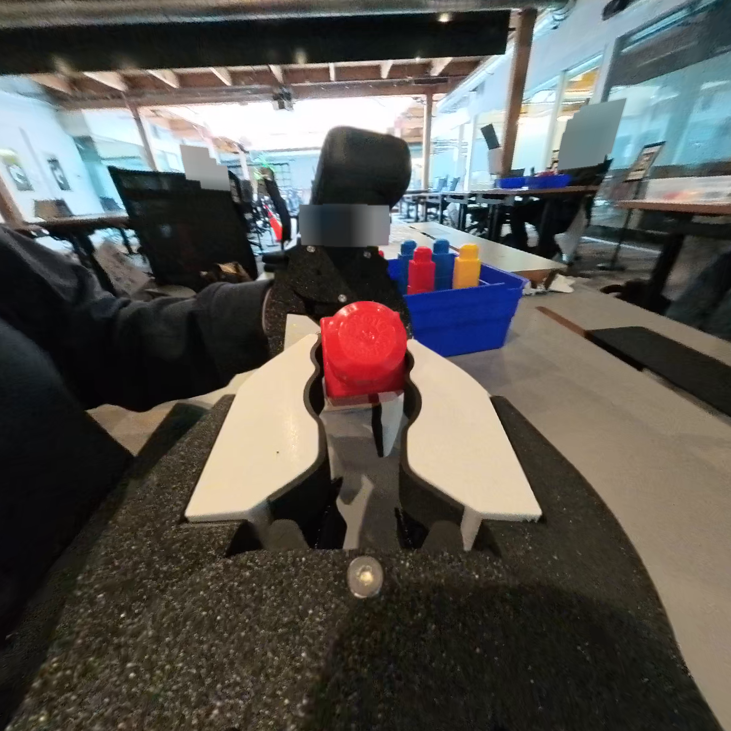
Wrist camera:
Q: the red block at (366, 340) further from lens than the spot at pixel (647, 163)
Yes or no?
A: No
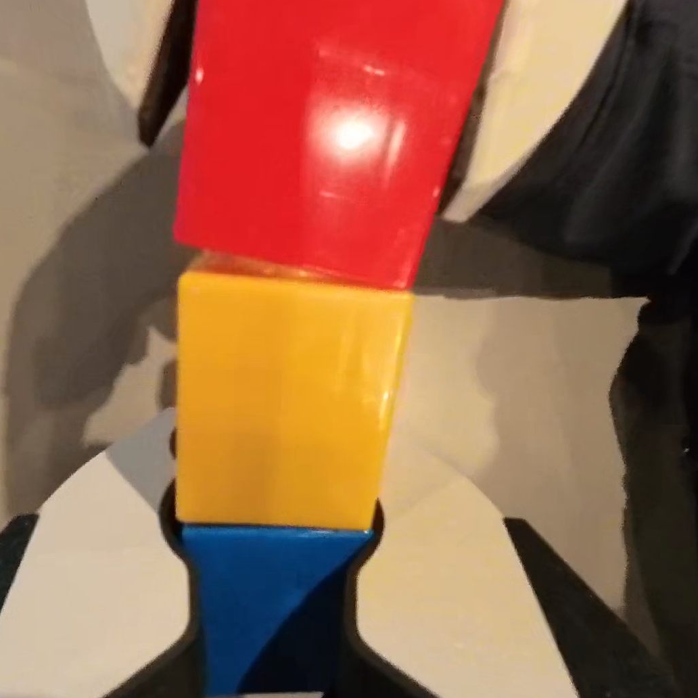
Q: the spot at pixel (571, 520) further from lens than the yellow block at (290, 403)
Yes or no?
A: Yes
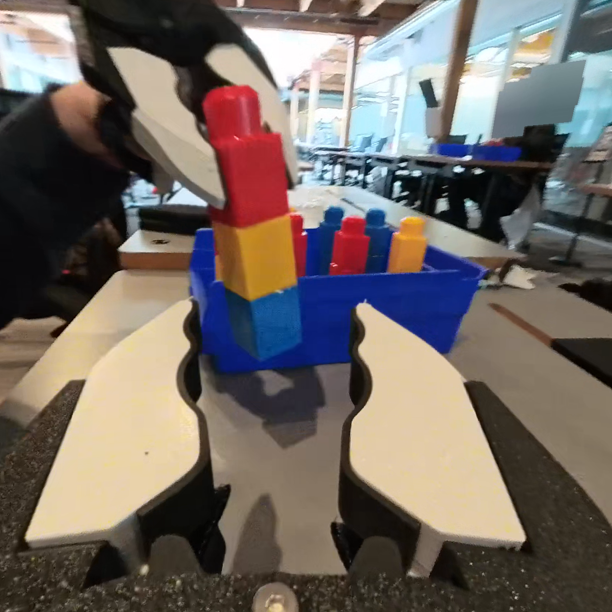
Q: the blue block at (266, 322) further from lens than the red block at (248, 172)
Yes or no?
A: Yes
